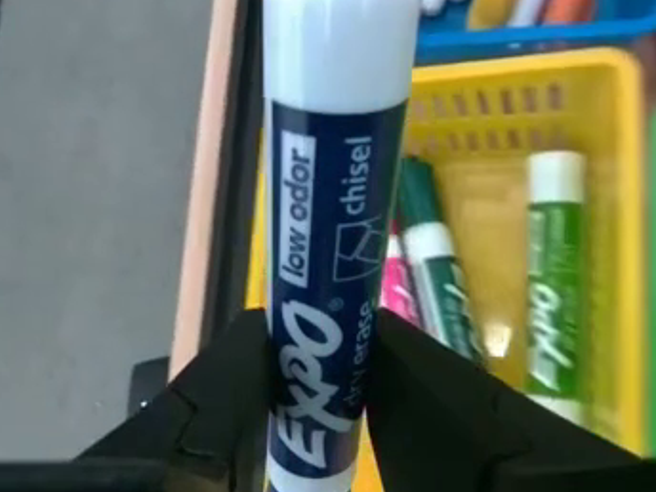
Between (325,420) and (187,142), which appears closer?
(325,420)

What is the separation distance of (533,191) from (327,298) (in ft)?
0.498

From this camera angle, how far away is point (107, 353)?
4.347ft

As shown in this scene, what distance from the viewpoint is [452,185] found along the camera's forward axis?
241 millimetres

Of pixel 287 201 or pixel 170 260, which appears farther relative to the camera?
pixel 170 260

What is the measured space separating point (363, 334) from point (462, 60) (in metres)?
0.136

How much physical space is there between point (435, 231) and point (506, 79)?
0.198 ft

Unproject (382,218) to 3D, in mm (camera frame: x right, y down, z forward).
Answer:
(7, -4, 82)

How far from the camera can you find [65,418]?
1.335 m

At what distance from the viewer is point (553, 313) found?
0.678 ft

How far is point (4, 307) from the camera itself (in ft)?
4.819

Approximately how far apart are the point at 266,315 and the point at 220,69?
223 millimetres

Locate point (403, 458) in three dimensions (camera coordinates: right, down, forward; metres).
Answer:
(0.010, 0.028, 0.084)

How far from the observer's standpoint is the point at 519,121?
0.690 feet

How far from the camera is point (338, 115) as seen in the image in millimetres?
72

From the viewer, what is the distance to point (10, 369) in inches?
56.03

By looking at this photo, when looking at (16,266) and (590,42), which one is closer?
(590,42)

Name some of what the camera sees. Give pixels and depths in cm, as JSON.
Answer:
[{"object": "yellow basket", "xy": [613, 94], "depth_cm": 18.0}]
